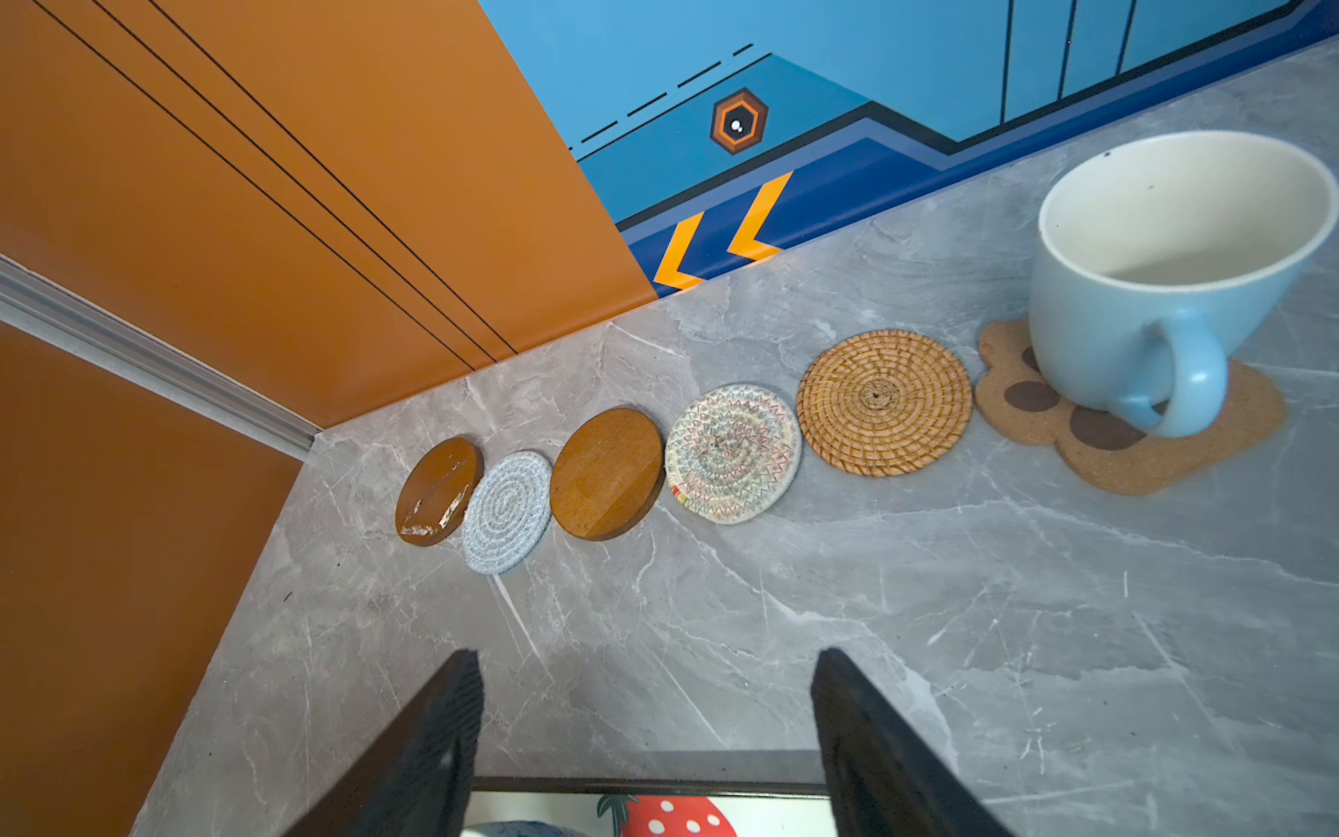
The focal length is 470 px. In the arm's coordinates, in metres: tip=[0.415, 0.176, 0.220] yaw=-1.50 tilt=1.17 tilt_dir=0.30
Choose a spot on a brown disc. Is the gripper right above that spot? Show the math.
Brown disc: pixel (886, 390)
Going straight down, the gripper lands at: (838, 738)
Offset right in the image ≈ 0.075 m
Offset up in the image ≈ 0.181 m
Image right, in the arm's axes = (cos(yaw), sin(yaw)) = (cos(-1.50), sin(-1.50)) = (0.071, -0.997)
Image up, in the arm's axes = (-sin(yaw), cos(yaw)) = (0.997, 0.071)
Move = offset right × image right + offset up × image up = 0.075 × (0.071, -0.997) + 0.181 × (0.997, 0.071) = (0.186, -0.062) m
Goal = tip + move = (0.415, 0.176) + (0.186, -0.062) = (0.601, 0.114) m
Length of the move = √(0.186² + (-0.062)²) = 0.196 m
Lined up (within 0.02 m)? 0.196 ≥ 0.02, so no
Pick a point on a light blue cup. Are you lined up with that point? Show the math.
Light blue cup: pixel (1183, 228)
Going straight down, the gripper lands at: (838, 738)
Offset right in the image ≈ 0.208 m
Offset up in the image ≈ 0.173 m
Image right, in the arm's axes = (cos(yaw), sin(yaw)) = (cos(-1.50), sin(-1.50)) = (0.071, -0.997)
Image up, in the arm's axes = (-sin(yaw), cos(yaw)) = (0.997, 0.071)
Move = offset right × image right + offset up × image up = 0.208 × (0.071, -0.997) + 0.173 × (0.997, 0.071) = (0.187, -0.195) m
Goal = tip + move = (0.415, 0.176) + (0.187, -0.195) = (0.602, -0.019) m
Length of the move = √(0.187² + (-0.195)²) = 0.270 m
Lined up (within 0.02 m)? 0.270 ≥ 0.02, so no
